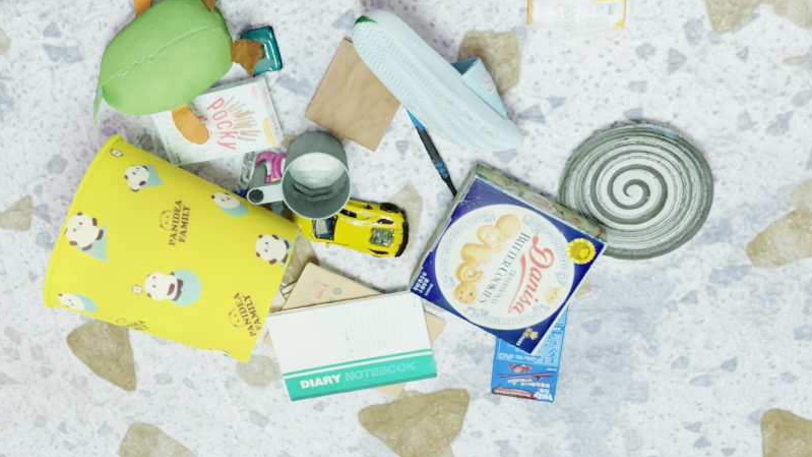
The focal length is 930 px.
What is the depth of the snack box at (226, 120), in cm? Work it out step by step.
Endpoints: (159, 138), (275, 108)
Actual size ≈ 15.0 cm
Size in pixels = √((275 - 159)² + (138 - 108)²) = 120 px
Distance = focal length · actual size / size in pixels = 930 · 15.0 / 120 = 116.2 cm
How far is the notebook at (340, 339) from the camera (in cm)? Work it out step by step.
Endpoints: (275, 357), (428, 332)
Actual size ≈ 20.9 cm
Size in pixels = √((428 - 275)² + (357 - 332)²) = 155 px
Distance = focal length · actual size / size in pixels = 930 · 20.9 / 155 = 125.4 cm
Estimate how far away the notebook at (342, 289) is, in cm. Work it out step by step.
Endpoints: (304, 263), (434, 341)
Actual size ≈ 20.5 cm
Size in pixels = √((434 - 304)² + (341 - 263)²) = 152 px
Distance = focal length · actual size / size in pixels = 930 · 20.5 / 152 = 125.4 cm
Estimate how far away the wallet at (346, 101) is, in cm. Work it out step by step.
Endpoints: (349, 39), (307, 119)
Actual size ≈ 11.0 cm
Size in pixels = √((349 - 307)² + (119 - 39)²) = 90 px
Distance = focal length · actual size / size in pixels = 930 · 11.0 / 90 = 113.7 cm
